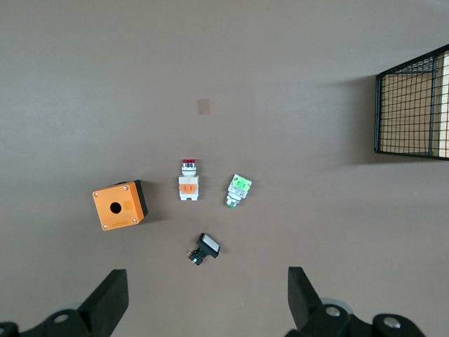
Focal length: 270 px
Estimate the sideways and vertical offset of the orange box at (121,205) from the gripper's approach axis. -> left 18.8 cm, down 3.1 cm
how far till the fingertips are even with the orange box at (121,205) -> approximately 34.0 cm
